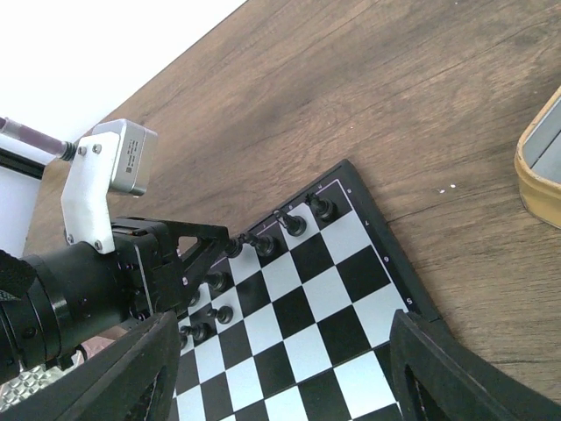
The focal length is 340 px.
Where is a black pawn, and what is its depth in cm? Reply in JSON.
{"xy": [294, 224], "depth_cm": 27.8}
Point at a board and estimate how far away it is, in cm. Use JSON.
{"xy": [301, 353], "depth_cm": 25.2}
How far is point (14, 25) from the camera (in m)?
0.530
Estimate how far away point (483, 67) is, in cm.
25.9
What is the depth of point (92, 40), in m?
0.564
